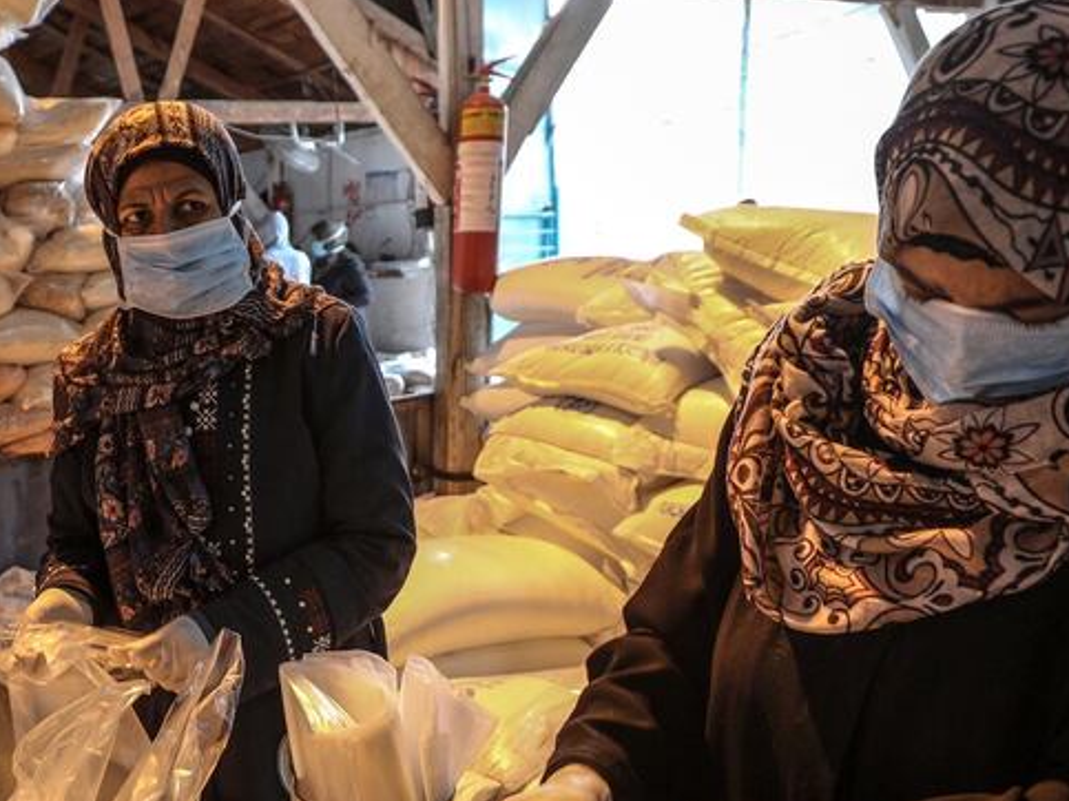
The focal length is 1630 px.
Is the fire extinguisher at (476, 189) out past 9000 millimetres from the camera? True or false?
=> False.
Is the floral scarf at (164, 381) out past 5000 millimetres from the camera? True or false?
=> False.
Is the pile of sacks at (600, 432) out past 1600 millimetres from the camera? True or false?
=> True.
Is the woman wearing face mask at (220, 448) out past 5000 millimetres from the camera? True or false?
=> False.
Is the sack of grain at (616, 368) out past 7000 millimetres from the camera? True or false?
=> False.
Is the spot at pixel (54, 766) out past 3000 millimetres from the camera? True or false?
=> False.
